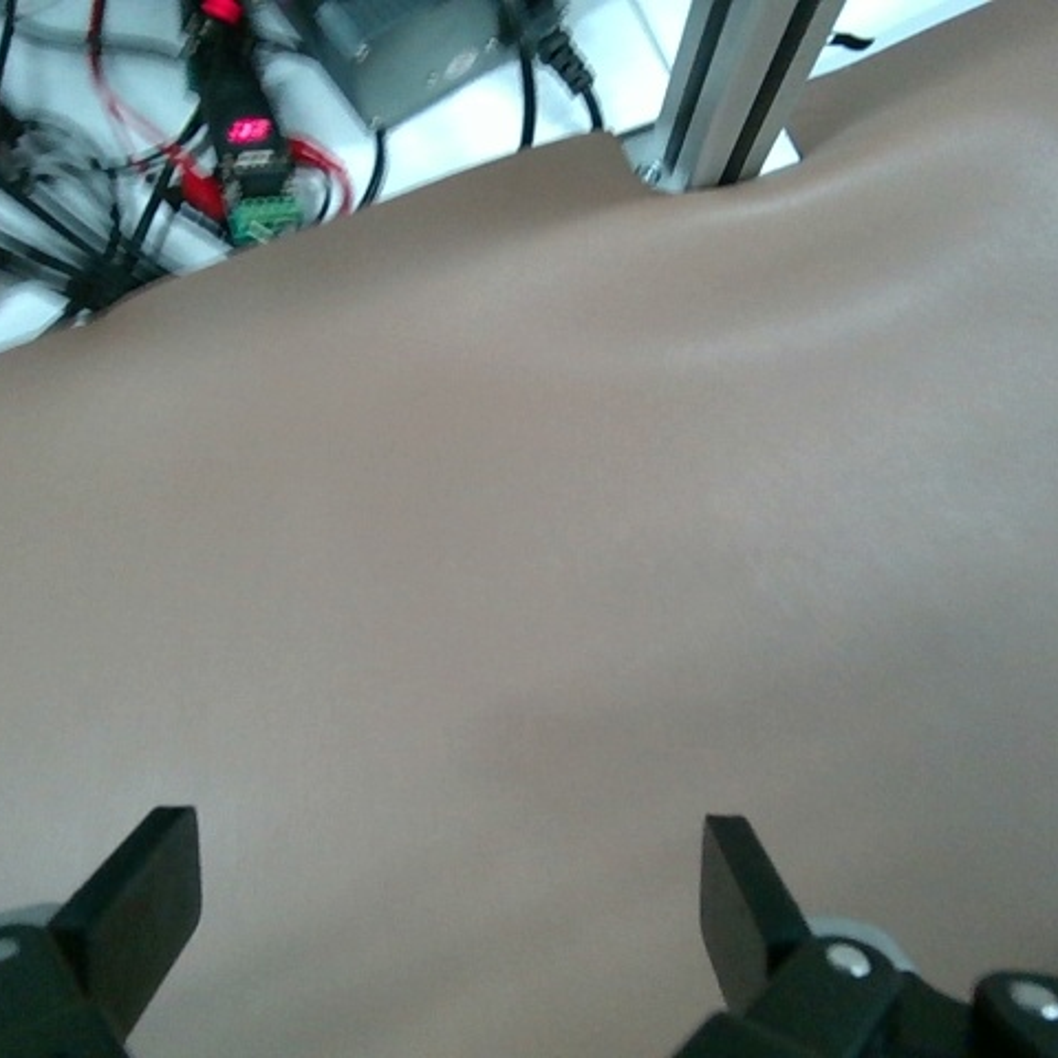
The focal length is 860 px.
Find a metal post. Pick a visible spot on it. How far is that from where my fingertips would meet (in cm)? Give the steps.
Where the fingertips would meet: pixel (451, 861), depth ≈ 16.4 cm
Metal post: pixel (728, 91), depth ≈ 33.0 cm
Forward = object depth − fingertip depth = 33.0 − 16.4 = 16.6 cm
Right of the fingertips ≈ 9.7 cm
Down from the fingertips ≈ -23.6 cm
Distance = √(forward² + right² + down²) = √(16.6² + 9.7² + (-23.6)²) = 30.4 cm
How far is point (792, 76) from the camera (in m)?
0.331
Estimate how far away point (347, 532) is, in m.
0.368
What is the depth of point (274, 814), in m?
0.345
